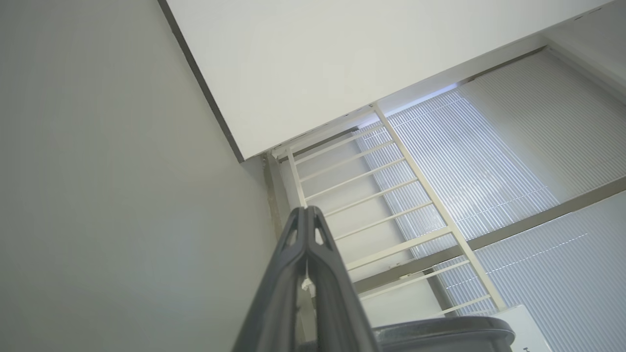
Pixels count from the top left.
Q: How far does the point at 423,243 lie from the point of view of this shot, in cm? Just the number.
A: 121.4
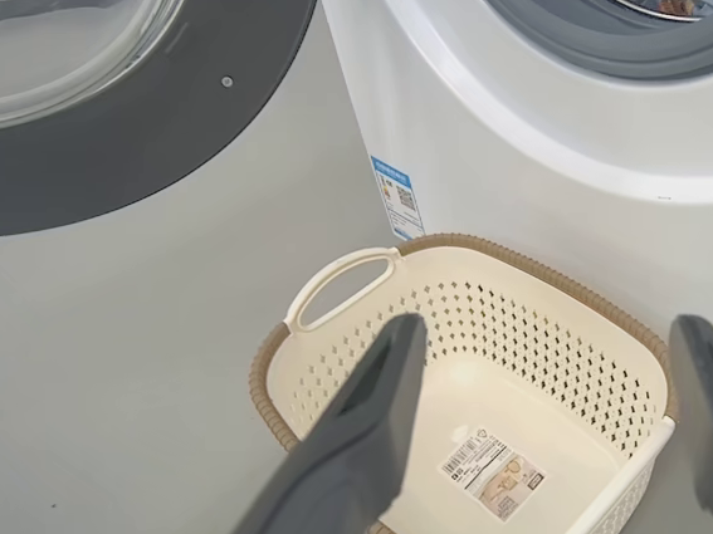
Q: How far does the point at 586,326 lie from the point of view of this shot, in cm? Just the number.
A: 45.0
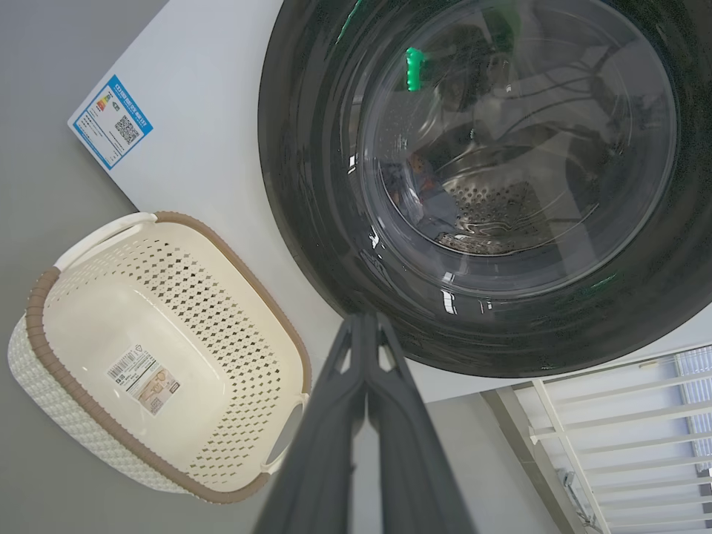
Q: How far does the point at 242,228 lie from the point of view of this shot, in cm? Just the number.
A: 45.3
